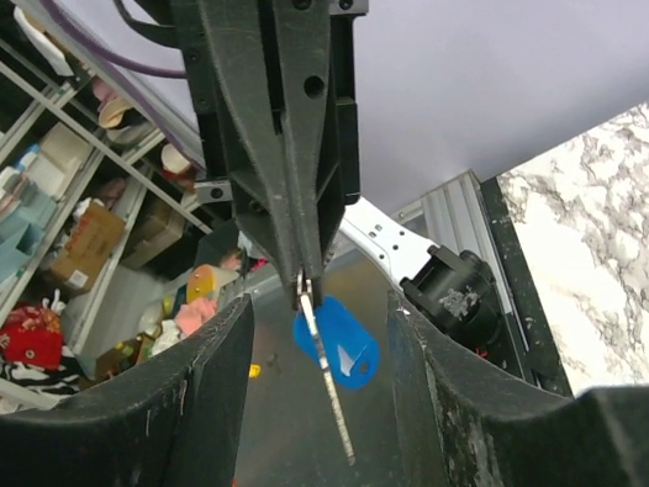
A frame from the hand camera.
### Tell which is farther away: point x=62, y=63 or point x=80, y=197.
Point x=80, y=197.

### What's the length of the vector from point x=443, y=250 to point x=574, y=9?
36.4 cm.

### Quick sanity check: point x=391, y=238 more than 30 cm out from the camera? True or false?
True.

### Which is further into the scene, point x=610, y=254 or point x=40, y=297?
Point x=40, y=297.

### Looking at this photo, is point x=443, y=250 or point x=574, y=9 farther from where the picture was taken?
Point x=574, y=9.

